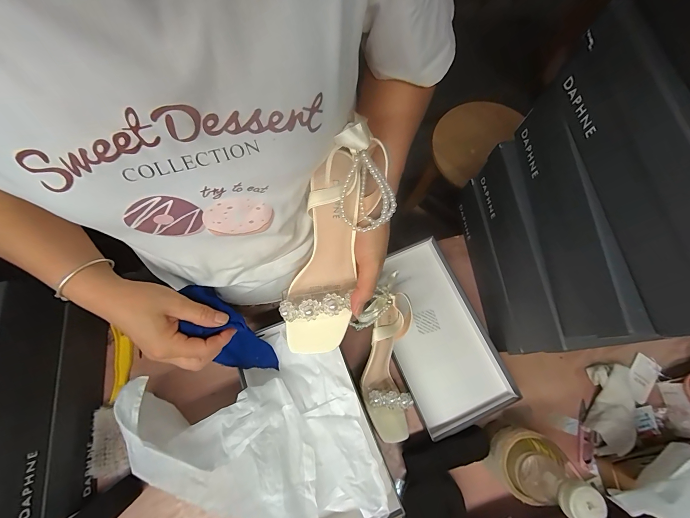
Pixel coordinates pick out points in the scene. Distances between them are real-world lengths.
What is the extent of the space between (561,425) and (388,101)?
579mm

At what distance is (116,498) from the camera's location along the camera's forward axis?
1.579 ft

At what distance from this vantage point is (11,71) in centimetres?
16.2

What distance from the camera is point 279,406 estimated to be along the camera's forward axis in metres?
0.459

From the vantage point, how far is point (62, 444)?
17.17 inches

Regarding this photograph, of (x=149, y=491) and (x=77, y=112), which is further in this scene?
(x=149, y=491)

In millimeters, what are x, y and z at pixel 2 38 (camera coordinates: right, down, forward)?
(-166, -107, 152)

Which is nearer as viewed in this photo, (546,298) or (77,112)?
(77,112)

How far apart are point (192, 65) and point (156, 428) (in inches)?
19.73

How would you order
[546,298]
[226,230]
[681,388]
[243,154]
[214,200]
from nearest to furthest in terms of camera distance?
[243,154]
[214,200]
[226,230]
[546,298]
[681,388]

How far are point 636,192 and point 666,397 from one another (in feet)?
1.538

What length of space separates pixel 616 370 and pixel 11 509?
85.8 cm

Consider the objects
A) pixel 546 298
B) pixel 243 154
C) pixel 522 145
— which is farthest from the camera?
pixel 522 145

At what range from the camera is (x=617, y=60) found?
0.285 meters

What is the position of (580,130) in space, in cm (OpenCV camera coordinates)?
(25.6, -14.0, 34.0)

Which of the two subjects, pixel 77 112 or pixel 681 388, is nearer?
pixel 77 112

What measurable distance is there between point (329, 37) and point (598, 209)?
1.049 feet

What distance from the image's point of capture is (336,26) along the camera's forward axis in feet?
0.636

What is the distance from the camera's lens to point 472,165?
781 millimetres

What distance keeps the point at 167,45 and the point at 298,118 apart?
3.24 inches

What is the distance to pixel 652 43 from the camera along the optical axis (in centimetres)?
26.9

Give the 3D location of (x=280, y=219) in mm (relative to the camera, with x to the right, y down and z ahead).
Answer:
(-62, -38, 302)

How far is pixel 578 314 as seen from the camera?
35.7 centimetres
